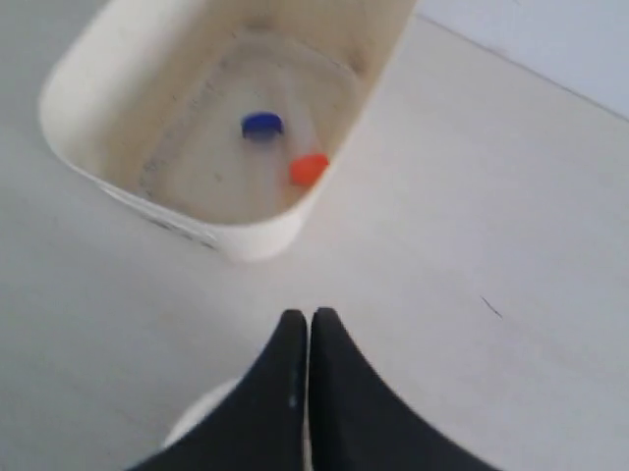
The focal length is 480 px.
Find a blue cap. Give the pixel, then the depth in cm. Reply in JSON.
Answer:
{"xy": [262, 124], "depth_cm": 43.2}

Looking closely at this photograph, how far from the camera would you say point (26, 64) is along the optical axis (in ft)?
1.483

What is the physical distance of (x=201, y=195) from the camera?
16.25 inches

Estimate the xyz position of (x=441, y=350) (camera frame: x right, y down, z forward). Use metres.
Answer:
(0.102, 0.107, 0.386)

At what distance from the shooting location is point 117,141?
0.378 metres

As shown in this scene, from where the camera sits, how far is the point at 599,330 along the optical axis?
40.1 centimetres

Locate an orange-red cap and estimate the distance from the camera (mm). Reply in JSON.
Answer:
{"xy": [307, 167], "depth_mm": 405}

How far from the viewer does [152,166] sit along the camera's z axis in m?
0.418

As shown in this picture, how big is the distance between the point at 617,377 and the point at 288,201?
30.1 cm

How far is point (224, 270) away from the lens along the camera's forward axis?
396 mm

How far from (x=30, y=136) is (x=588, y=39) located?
49.0 centimetres

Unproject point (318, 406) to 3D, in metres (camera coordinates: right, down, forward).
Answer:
(0.001, 0.036, 0.091)

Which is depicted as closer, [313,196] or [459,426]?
[313,196]

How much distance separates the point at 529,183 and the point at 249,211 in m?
0.253

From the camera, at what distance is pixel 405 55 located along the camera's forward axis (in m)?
0.485

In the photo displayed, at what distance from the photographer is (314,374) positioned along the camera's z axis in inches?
3.82

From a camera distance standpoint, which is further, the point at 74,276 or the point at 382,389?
the point at 74,276

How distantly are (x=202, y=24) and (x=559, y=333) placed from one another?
0.395 meters

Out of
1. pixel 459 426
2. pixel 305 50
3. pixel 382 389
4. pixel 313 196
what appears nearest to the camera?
pixel 382 389
